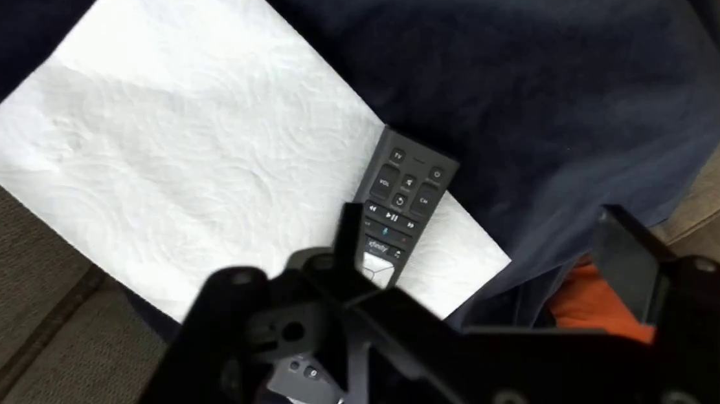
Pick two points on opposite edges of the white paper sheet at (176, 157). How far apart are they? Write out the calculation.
Real size ≈ 17.6 cm
Opposite edges: (83, 253), (298, 33)
Apparent size = √((298 − 83)² + (253 − 33)²) = 308 px
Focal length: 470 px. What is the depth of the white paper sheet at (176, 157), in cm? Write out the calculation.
Distance from the camera = focal length × real size ÷ apparent size = 470 × 17.6 ÷ 308 = 26.9 cm
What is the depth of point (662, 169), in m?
0.37
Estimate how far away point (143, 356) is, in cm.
34.6
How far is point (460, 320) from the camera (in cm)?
34.5
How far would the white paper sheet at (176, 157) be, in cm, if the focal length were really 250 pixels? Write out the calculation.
Distance from the camera = focal length × real size ÷ apparent size = 250 × 17.6 ÷ 308 = 14.3 cm
